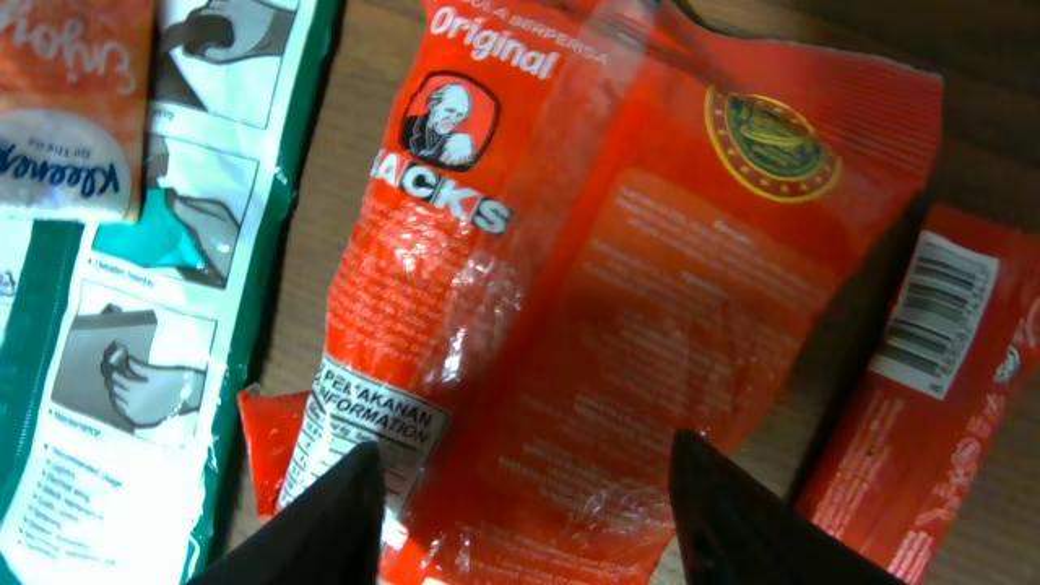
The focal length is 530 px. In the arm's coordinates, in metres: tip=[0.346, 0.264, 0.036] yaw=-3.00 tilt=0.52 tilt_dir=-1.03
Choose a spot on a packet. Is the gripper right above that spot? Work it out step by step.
Packet: pixel (954, 358)
Going straight down, the gripper lands at: (516, 480)
Offset right in the picture ≈ 0.086 m
Offset up in the picture ≈ 0.022 m
Picture right, in the arm's axes = (cos(yaw), sin(yaw)) = (cos(-3.00), sin(-3.00)) = (-0.990, -0.141)
Picture up, in the arm's axes = (-sin(yaw), cos(yaw)) = (0.141, -0.990)
Move = offset right × picture right + offset up × picture up = 0.086 × (-0.990, -0.141) + 0.022 × (0.141, -0.990) = (-0.082, -0.034) m
Target = tip + move = (0.346, 0.264) + (-0.082, -0.034) = (0.264, 0.230) m
Distance to move = √((-0.082)² + (-0.034)²) = 0.089 m
Lined up (within 0.02 m)? 0.089 ≥ 0.02, so no
